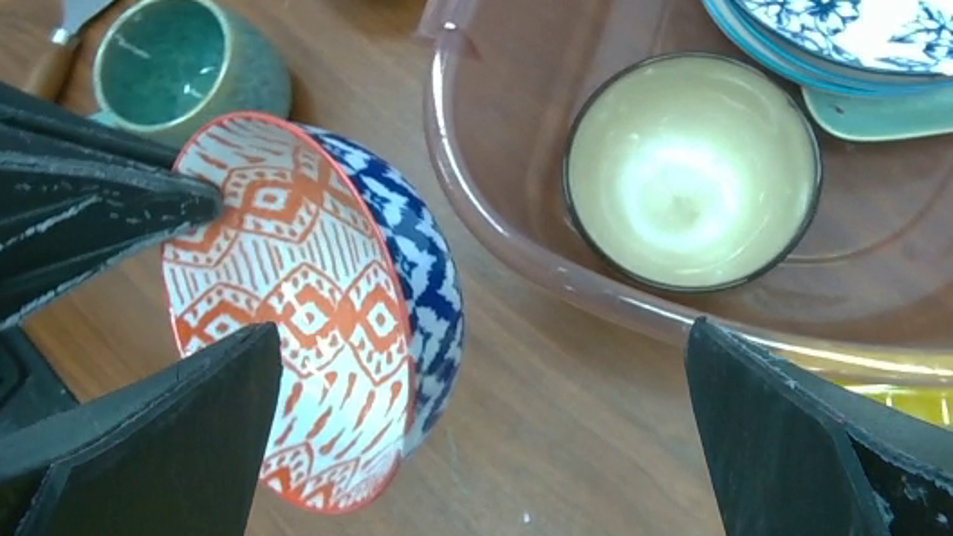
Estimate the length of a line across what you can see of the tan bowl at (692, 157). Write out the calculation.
Physical size ~ 12.7 cm
Edges: (565, 172), (820, 172)
Apparent size = 820 - 565 = 255 px
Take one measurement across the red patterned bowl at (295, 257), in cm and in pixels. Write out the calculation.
Physical size ~ 11.6 cm
Edges: (212, 123), (365, 503)
Apparent size = sqrt((365 - 212)**2 + (503 - 123)**2) = 410 px
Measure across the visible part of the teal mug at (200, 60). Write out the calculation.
Physical size ~ 10.8 cm
Edges: (94, 91), (270, 41)
Apparent size = sqrt((270 - 94)**2 + (91 - 41)**2) = 183 px
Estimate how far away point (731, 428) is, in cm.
12.2
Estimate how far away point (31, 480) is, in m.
0.070
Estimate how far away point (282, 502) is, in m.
0.436
